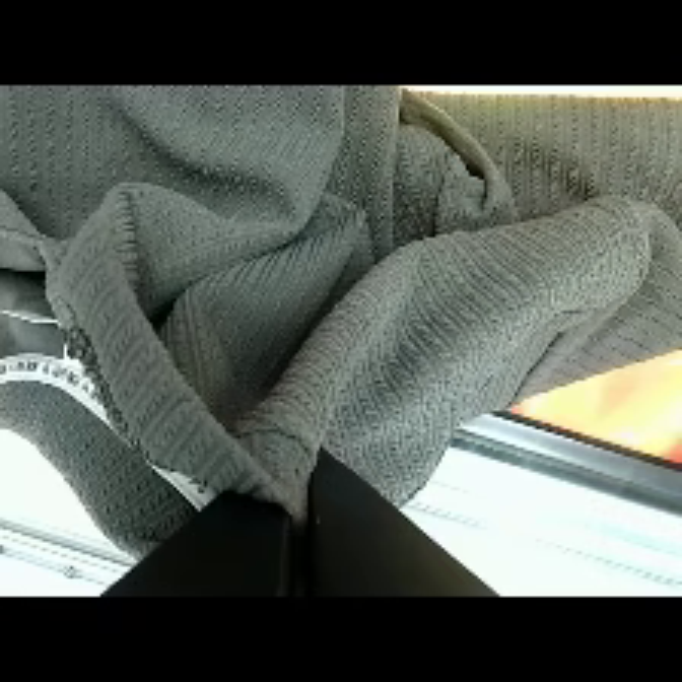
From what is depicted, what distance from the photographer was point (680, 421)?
0.335 metres

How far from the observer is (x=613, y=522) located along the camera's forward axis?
36.1 centimetres

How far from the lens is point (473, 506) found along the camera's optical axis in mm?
371

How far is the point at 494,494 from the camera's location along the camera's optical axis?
0.366 metres

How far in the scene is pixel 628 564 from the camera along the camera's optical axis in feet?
1.209

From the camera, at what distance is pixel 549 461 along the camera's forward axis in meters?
0.355

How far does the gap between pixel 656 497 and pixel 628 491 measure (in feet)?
0.044

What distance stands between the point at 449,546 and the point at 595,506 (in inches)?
3.07

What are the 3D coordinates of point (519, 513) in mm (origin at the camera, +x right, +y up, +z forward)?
(117, -71, 368)

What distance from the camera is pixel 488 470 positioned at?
0.362 meters

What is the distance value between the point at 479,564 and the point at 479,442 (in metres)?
0.074

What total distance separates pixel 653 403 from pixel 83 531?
319 millimetres

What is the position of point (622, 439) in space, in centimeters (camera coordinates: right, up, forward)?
(16.0, -3.0, 34.4)

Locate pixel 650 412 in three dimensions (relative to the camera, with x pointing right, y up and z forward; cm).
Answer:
(17.0, -1.6, 33.6)

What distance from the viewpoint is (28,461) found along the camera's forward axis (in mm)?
401

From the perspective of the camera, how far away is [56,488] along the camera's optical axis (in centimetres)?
40.7

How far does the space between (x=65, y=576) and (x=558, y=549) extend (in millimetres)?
291
